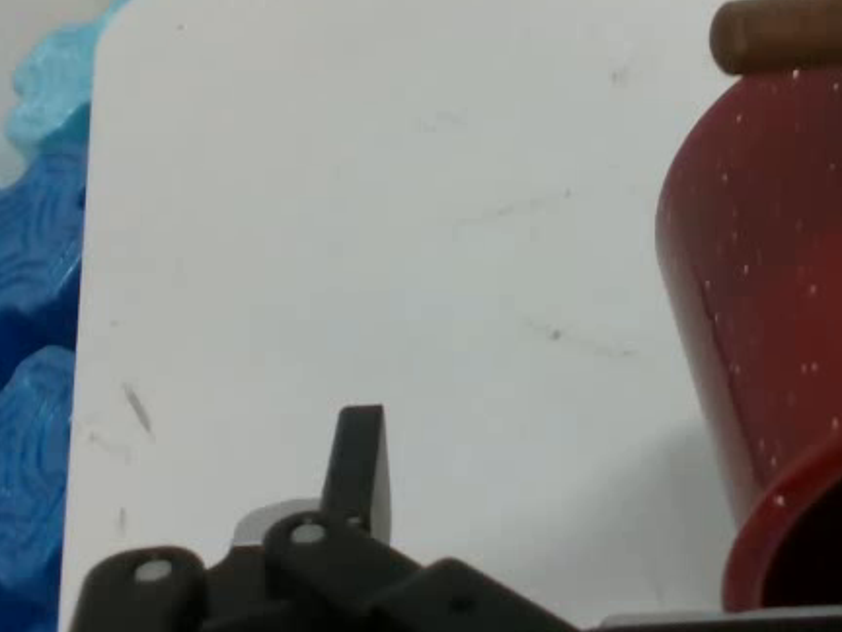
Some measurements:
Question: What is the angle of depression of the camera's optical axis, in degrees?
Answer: 44°

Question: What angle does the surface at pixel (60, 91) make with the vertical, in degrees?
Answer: 88°

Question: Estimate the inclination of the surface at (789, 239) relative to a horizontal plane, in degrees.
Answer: 24°

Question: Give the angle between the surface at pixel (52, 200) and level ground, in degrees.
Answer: 1°

